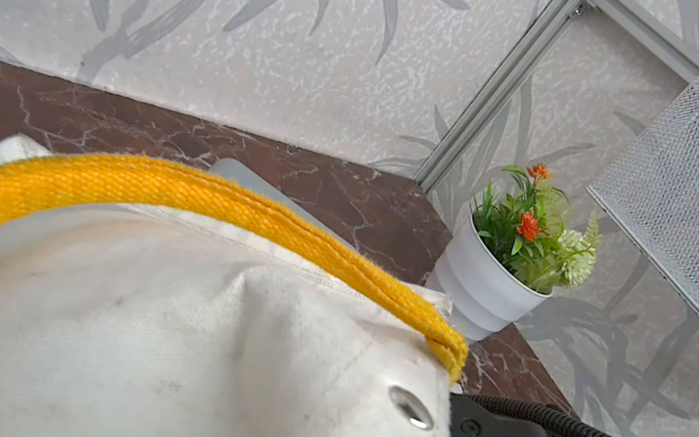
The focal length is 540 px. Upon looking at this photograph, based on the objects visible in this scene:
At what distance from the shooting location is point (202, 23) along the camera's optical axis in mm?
641

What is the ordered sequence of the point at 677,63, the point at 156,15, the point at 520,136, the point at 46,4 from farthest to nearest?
the point at 520,136 → the point at 677,63 → the point at 156,15 → the point at 46,4

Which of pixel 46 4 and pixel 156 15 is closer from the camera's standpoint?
pixel 46 4

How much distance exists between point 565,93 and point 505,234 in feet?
1.210

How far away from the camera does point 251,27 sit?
2.217ft

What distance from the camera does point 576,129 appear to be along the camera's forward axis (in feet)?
2.868

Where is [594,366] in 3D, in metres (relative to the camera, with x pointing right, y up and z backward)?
(0.359, -0.208, -0.793)

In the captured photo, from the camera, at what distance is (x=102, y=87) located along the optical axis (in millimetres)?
611

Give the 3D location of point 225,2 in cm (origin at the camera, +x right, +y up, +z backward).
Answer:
(-14.1, 22.0, -64.0)

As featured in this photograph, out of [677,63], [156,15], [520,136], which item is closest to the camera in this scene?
[156,15]

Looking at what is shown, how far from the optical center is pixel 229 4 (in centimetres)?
64.3

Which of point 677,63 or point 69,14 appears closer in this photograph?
point 69,14

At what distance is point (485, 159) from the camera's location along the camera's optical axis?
38.18 inches

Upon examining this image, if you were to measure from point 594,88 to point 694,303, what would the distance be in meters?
0.358

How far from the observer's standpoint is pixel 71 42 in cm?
57.8

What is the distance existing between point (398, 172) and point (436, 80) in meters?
0.171

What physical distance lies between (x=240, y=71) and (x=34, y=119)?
274 mm

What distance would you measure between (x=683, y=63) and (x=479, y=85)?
286 millimetres

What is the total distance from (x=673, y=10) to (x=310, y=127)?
0.512 meters

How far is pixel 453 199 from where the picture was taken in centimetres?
99.7

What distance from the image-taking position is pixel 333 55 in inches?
30.02

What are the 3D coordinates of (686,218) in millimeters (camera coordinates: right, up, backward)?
(413, -6, -696)
